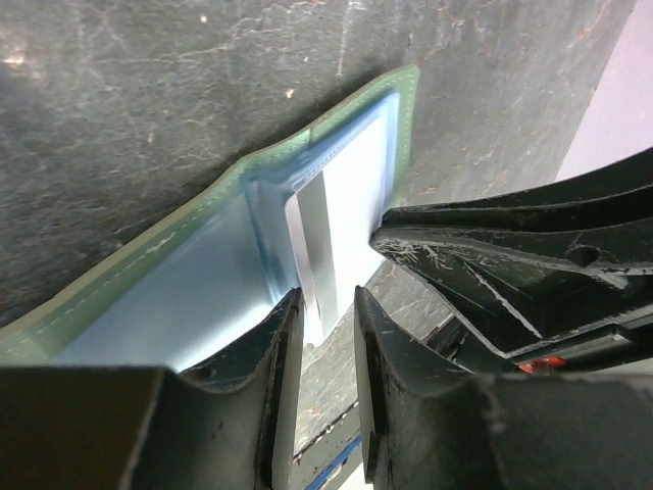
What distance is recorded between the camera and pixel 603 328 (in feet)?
0.469

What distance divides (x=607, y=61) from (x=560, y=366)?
1.706 ft

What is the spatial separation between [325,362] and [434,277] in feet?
0.282

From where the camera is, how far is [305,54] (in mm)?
117

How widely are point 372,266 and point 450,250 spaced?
4.5 centimetres

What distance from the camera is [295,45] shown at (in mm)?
112

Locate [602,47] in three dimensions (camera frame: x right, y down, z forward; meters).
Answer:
(0.307, -0.226, 0.449)

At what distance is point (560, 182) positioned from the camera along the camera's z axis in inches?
6.19

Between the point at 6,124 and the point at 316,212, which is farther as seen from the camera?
the point at 316,212

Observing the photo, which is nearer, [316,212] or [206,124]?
[206,124]

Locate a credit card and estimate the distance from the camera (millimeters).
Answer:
[347, 209], 147 millimeters

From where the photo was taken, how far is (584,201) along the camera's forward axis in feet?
0.473

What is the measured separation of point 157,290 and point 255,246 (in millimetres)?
35

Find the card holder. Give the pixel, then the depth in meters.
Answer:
(174, 296), 0.113 meters

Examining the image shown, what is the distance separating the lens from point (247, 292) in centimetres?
13.8

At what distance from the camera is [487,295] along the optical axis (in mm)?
174

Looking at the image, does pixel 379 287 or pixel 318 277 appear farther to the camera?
pixel 379 287

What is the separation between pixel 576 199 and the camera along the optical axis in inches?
5.79

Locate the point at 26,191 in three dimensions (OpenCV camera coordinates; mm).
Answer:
(-60, -11, 77)
